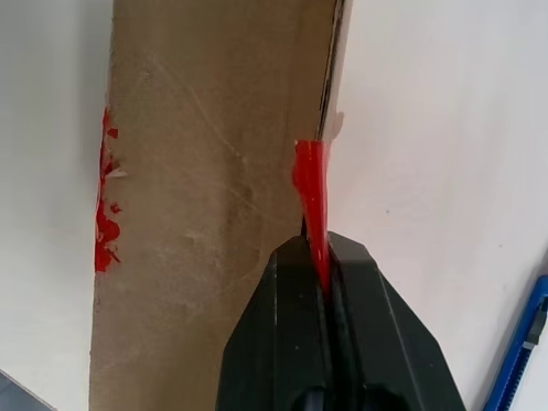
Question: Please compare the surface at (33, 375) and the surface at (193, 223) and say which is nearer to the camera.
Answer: The surface at (193, 223).

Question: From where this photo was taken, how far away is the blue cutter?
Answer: 24.2 cm.

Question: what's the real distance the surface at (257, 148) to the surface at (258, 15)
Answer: 3.2 cm.

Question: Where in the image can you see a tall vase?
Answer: Not in the image.

